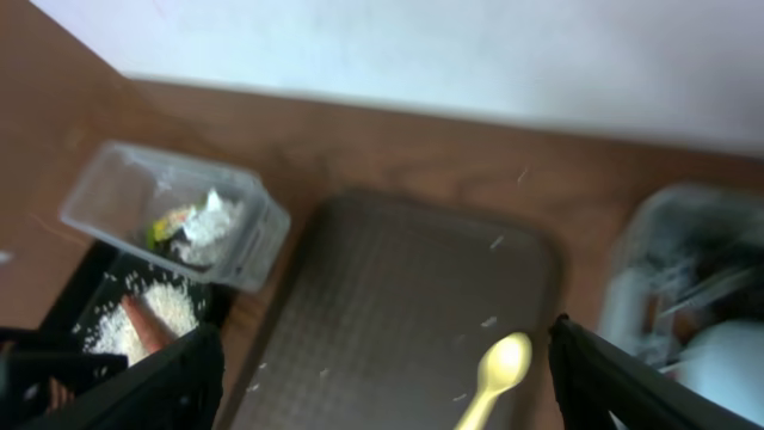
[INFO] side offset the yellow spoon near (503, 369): 0.11 m right.
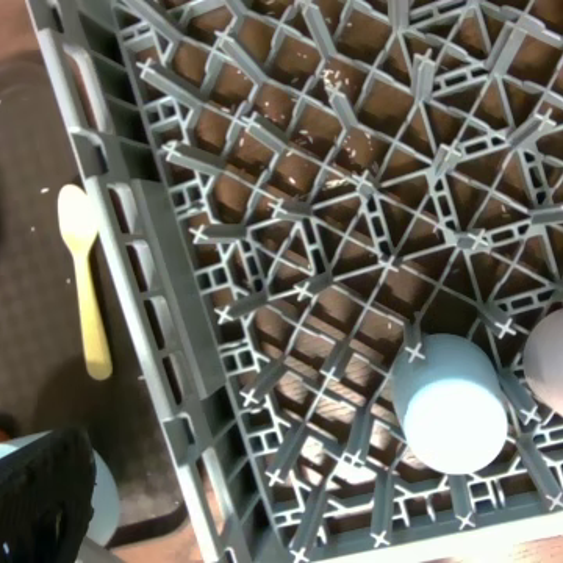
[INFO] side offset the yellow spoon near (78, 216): 0.21 m left.
